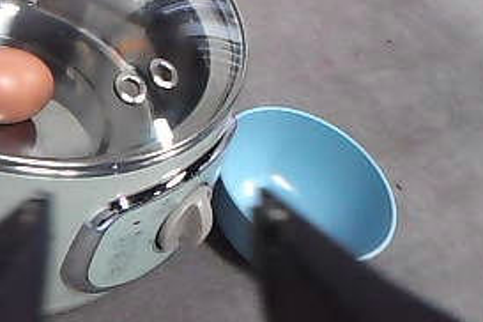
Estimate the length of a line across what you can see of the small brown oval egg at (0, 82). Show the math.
Actual span ≈ 4.5 cm
Opposite edges: (0, 46), (0, 124)
Apparent span = 124 − 46 = 78 px
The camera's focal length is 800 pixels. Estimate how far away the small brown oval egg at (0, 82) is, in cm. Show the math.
Depth = focal length × actual span / apparent span = 800 × 4.5 / 78 = 46.2 cm
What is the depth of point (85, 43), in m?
0.49
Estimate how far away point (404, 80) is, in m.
0.70
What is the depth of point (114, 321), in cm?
45.1
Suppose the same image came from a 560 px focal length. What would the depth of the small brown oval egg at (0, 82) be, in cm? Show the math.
Depth = focal length × actual span / apparent span = 560 × 4.5 / 78 = 32.3 cm
